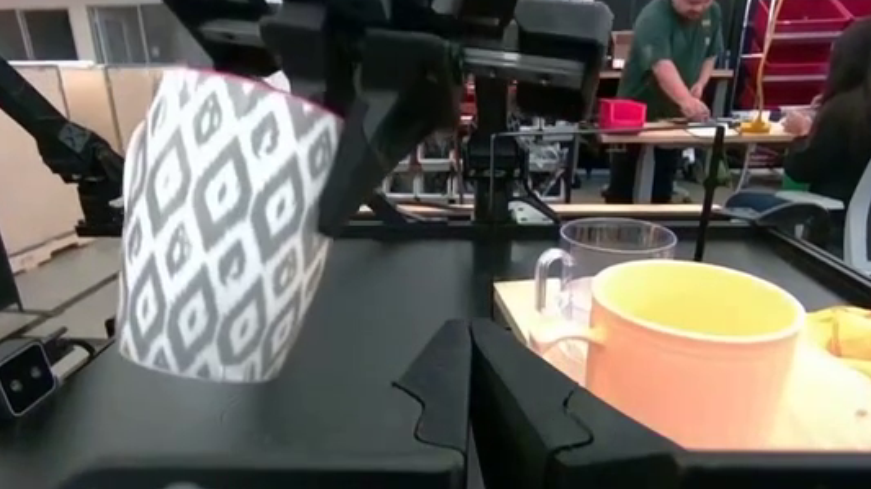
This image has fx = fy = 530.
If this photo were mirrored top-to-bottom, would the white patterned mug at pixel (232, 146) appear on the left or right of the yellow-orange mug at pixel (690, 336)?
left
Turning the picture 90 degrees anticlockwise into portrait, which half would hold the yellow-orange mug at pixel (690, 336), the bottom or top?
top
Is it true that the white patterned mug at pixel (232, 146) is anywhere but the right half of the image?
yes
